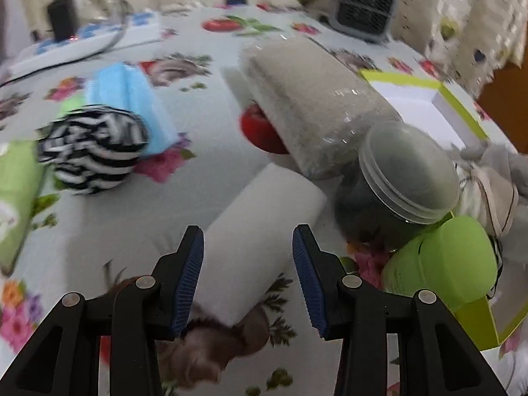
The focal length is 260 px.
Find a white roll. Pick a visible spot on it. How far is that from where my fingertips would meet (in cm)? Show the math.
Where the fingertips would meet: pixel (246, 232), depth: about 13.1 cm
White roll: pixel (248, 243), depth: about 13.6 cm
Forward = object depth - fingertip depth = 13.6 - 13.1 = 0.5 cm
Right of the fingertips: about 0.1 cm
Down from the fingertips: about 0.7 cm
Total distance = sqrt(forward^2 + right^2 + down^2) = sqrt(0.5^2 + 0.1^2 + 0.7^2) = 0.9 cm
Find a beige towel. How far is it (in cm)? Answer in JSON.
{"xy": [321, 108], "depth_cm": 15.4}
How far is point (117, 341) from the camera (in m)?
0.050
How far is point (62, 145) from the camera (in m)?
0.145
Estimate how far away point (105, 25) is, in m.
0.314
